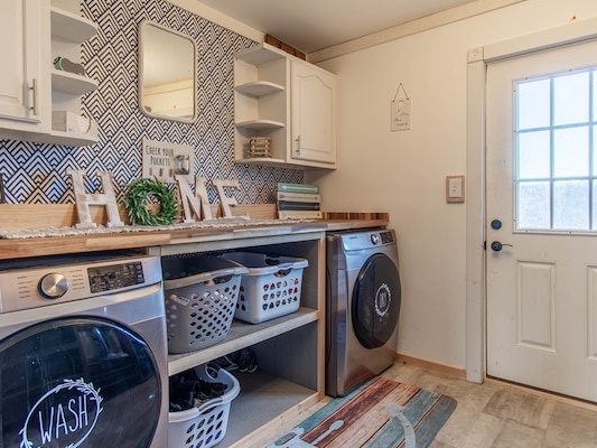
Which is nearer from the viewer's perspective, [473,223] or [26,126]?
[26,126]

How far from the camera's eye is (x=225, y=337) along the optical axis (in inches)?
63.6

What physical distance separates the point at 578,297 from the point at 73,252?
2.32m

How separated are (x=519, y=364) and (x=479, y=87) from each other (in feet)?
5.34

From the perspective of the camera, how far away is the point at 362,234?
2.17 metres

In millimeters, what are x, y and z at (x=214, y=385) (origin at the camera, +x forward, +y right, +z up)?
(1780, -392, -759)

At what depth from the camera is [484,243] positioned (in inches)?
88.8

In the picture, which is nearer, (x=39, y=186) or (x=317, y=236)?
(x=39, y=186)

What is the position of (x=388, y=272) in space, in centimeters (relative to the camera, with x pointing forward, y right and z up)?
(232, 55, -30)

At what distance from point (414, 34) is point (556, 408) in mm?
2326

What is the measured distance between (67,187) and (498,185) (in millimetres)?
2262

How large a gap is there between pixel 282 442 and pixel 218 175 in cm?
151

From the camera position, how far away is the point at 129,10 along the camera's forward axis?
1929 mm

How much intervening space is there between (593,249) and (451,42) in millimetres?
1429

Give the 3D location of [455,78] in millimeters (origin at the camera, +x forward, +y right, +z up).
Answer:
(2316, 958, 884)

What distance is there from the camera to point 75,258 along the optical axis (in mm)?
1139

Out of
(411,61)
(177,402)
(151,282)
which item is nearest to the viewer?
(151,282)

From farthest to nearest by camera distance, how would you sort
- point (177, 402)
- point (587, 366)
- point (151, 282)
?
point (587, 366) > point (177, 402) > point (151, 282)

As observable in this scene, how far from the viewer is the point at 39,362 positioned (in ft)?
3.18

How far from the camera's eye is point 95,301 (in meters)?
1.07

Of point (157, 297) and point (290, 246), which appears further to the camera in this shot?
point (290, 246)

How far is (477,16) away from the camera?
2.23 meters

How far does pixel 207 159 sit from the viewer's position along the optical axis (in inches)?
90.9
